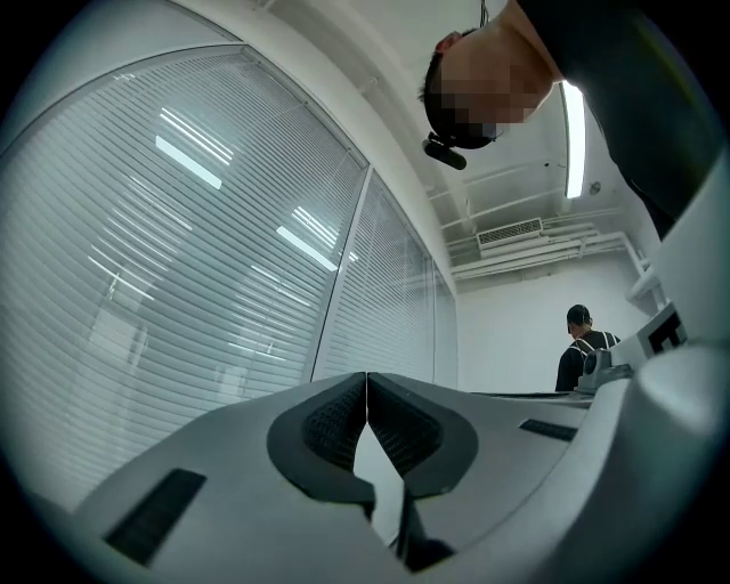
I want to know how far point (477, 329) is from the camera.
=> Roughly 197.9 centimetres
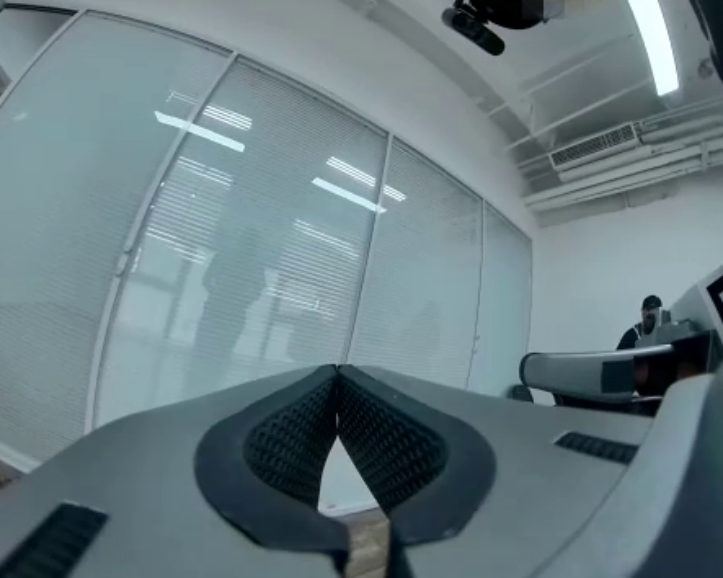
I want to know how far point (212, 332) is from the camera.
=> Roughly 88.5 centimetres
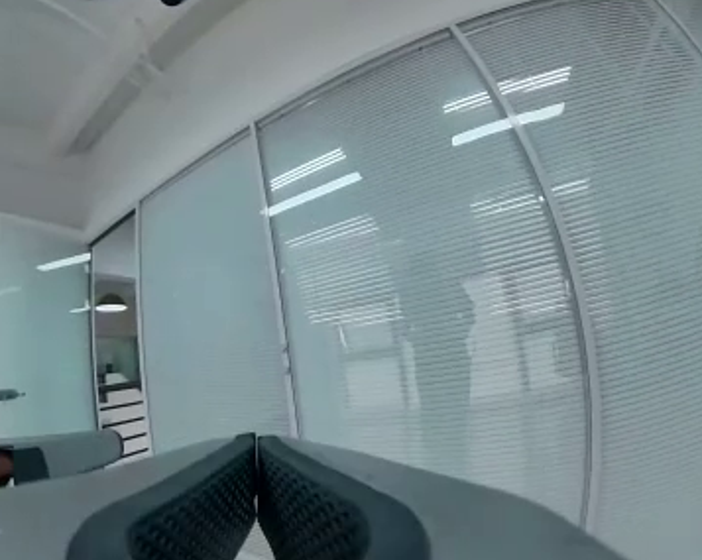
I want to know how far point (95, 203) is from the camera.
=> Roughly 197.8 centimetres
